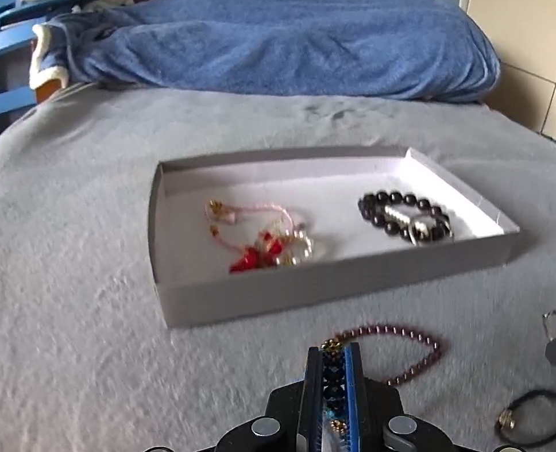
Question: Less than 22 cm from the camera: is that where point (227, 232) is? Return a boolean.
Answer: false

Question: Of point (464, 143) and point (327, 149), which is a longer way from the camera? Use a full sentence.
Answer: Looking at point (464, 143) and point (327, 149), the one further back is point (464, 143).

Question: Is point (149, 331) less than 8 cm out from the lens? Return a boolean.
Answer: false

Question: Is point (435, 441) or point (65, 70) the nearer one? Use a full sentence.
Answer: In the depth comparison of point (435, 441) and point (65, 70), the closer one is point (435, 441).

